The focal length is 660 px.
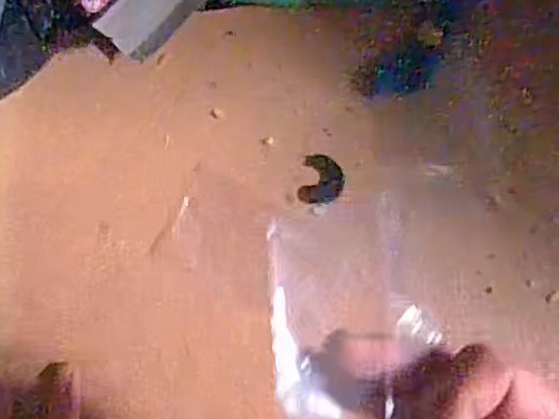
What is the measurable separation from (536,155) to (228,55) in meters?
0.205

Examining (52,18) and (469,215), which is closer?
(52,18)

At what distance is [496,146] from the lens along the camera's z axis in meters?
0.445

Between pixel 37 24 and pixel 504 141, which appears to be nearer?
pixel 37 24

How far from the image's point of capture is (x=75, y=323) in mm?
396

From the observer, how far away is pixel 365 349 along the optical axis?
0.238 m

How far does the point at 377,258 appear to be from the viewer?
17.01 inches

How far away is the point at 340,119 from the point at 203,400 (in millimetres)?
199

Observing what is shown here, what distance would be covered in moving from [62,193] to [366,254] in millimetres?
196

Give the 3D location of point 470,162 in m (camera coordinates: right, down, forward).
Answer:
(0.120, -0.029, 0.444)

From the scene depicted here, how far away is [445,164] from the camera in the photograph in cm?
44.4

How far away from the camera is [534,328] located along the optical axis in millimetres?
428

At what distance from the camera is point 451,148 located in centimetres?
44.5

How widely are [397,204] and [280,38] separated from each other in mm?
130

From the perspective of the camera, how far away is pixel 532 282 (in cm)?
43.2

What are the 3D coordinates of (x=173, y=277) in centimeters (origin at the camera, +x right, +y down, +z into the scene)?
(-6.7, 4.3, 41.2)

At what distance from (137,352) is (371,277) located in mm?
155

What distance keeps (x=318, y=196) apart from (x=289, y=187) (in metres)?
0.019

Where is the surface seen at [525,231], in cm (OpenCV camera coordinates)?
(15.2, 1.5, 43.8)

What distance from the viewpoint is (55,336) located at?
39.3 centimetres

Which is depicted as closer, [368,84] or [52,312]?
[52,312]
